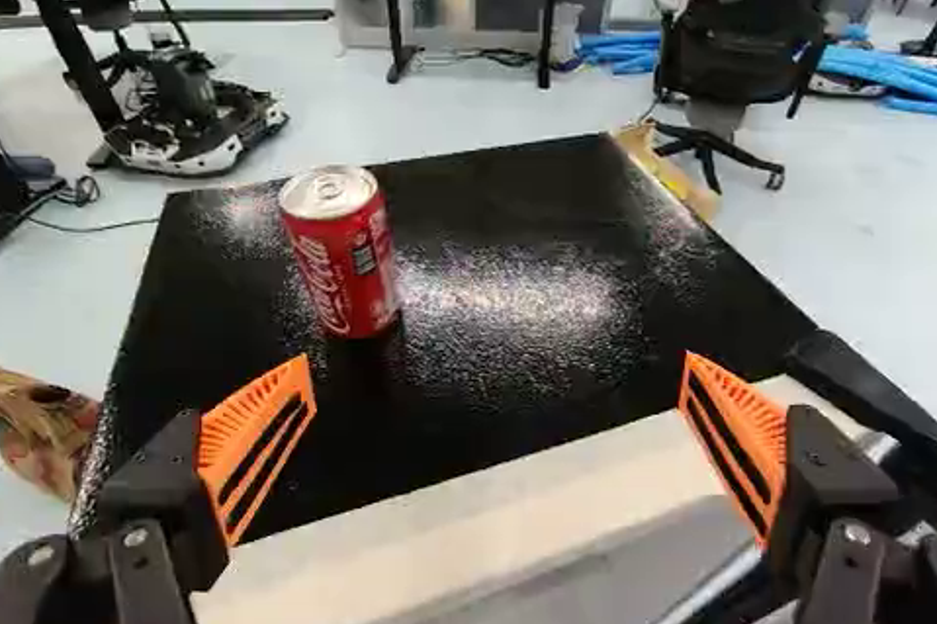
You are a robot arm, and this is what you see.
Operator: Quick question, how long is the red metal can seen at (347,259)? In millimeters, please.
Robot: Probably 114 mm.
Operator: What's the red metal can seen at (347,259)'s width? In millimeters, please.
Robot: I'd say 55 mm.
